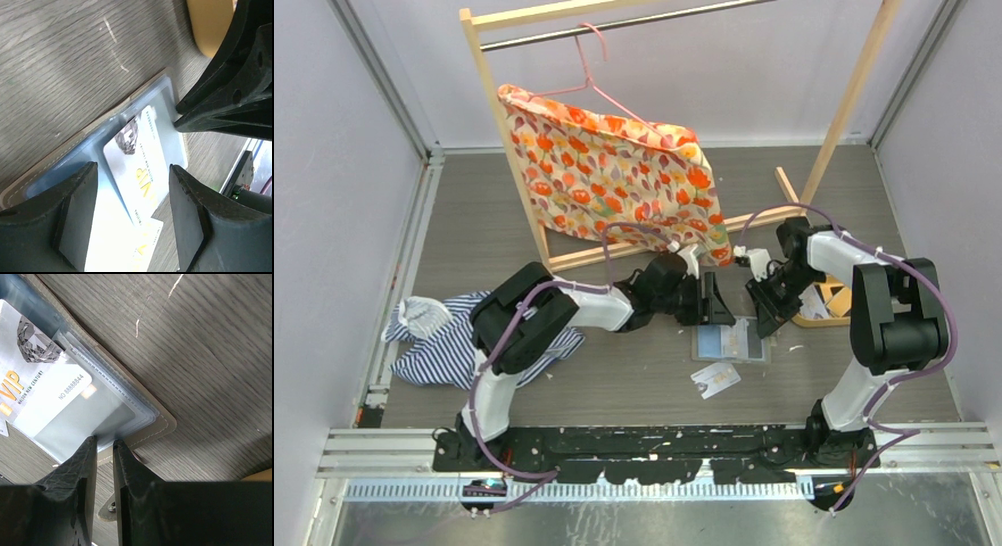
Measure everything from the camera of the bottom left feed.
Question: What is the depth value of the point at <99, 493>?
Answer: 20.6 cm

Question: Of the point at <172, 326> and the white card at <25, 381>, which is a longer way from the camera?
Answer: the white card at <25, 381>

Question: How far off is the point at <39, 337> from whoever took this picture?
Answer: 11.3 cm

